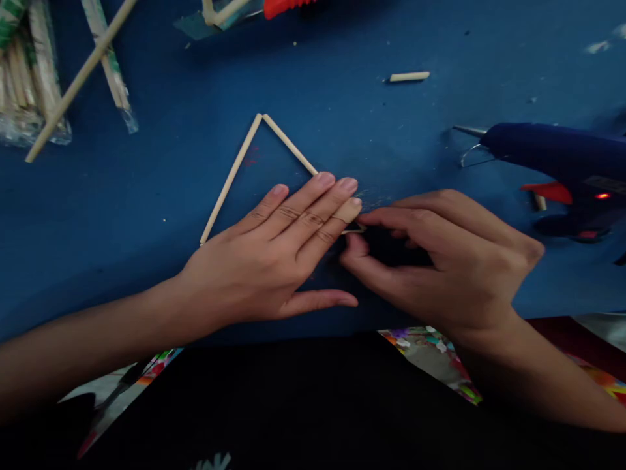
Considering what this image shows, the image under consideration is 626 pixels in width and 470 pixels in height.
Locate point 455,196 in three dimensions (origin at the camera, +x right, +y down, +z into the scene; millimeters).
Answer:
(82, -30, 140)

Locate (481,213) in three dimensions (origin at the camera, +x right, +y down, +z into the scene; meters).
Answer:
(0.093, -0.016, 0.136)

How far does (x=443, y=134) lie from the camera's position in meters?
0.178

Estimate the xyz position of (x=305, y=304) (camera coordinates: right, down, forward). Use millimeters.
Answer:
(-7, 71, 163)

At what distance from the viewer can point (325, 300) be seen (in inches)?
6.46

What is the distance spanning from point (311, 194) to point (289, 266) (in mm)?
71

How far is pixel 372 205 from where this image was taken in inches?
7.18

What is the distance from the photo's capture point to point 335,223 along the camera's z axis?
0.164 meters

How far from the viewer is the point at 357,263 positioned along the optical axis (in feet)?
0.536

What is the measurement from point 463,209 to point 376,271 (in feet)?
0.231

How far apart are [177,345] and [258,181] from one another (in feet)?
0.556

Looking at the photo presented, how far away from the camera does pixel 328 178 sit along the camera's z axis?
16.0cm

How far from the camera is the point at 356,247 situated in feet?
0.550

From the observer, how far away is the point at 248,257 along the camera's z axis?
0.134 meters

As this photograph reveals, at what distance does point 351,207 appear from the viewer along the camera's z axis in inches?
6.59

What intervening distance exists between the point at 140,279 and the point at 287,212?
15.0 cm

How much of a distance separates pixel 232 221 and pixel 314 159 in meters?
0.092

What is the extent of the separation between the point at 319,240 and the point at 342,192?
0.051 meters
